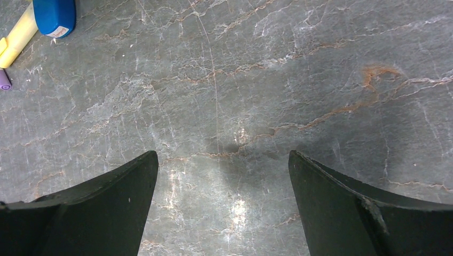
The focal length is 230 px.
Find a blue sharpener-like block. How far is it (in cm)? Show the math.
Location: (54, 10)
Edges: (35, 18), (75, 18)
Apparent size = 75 - 35 = 40 px
Actual size: about 4.4 cm
Distance from the camera = focal length * actual size / apparent size = 230 * 4.4 / 40 = 25.3 cm
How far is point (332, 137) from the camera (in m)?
0.143
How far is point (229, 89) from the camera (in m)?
0.174
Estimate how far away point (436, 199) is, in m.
0.122
